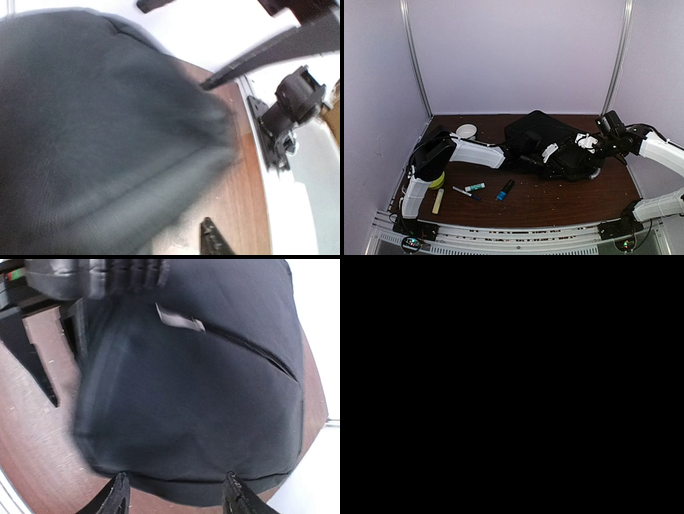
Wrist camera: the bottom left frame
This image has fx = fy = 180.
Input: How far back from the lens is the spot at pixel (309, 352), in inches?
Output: 15.3 in from the camera.
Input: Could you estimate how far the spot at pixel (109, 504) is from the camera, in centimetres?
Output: I'd estimate 6.7 cm.
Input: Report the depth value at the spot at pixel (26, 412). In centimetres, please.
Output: I'd say 18.2 cm.
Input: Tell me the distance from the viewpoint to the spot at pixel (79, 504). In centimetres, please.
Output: Looks like 19.2 cm.
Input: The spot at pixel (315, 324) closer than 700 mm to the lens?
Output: Yes
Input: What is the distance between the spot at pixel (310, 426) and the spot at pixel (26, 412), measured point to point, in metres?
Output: They're about 0.591 m apart.
